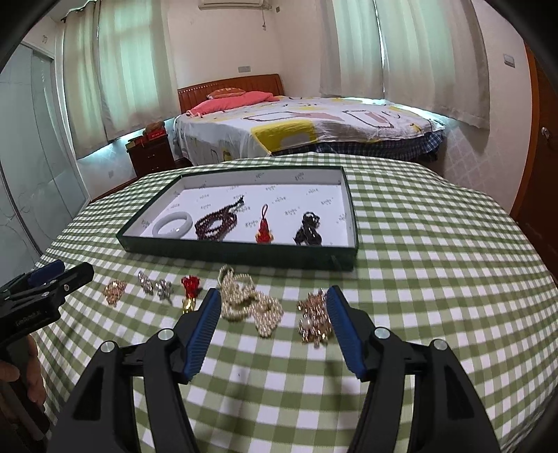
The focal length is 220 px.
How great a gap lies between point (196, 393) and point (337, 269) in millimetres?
176

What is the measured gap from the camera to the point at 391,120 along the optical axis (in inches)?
35.11

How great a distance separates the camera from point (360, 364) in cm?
6.3

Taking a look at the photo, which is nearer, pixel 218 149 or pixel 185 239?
pixel 185 239

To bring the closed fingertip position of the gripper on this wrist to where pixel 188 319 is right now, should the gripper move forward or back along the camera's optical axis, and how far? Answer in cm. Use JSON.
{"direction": "back", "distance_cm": 4.2}

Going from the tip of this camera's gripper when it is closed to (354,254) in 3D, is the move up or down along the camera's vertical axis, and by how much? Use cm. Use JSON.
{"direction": "up", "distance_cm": 2.3}

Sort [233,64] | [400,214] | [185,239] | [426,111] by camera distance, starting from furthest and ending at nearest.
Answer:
1. [233,64]
2. [426,111]
3. [400,214]
4. [185,239]

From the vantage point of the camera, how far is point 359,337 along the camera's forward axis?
7.4 centimetres

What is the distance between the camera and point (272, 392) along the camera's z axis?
130mm

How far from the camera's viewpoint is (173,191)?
0.40 meters

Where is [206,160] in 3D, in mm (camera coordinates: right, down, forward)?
(-363, -438, 1084)

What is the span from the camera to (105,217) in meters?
0.41

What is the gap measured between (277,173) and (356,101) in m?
1.63

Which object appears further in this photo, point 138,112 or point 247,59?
point 247,59

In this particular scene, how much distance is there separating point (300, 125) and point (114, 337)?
2.250ft

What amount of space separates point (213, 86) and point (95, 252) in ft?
8.36

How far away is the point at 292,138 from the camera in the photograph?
23.90 inches

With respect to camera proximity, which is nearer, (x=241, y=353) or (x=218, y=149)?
(x=241, y=353)

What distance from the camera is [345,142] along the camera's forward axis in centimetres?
70.3

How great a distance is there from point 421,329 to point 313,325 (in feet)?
0.34

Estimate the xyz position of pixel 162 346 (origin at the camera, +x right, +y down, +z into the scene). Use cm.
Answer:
(-4.2, 4.0, 6.6)

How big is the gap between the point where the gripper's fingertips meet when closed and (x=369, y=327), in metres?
0.06

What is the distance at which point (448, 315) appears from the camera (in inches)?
5.73

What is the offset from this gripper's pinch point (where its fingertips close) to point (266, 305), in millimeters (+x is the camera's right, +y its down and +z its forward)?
(-7, 23, 56)

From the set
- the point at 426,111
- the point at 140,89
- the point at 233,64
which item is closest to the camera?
the point at 426,111

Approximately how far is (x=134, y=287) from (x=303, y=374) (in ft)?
0.72

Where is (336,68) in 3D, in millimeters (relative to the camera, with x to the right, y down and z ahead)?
(599, -1613, 1466)
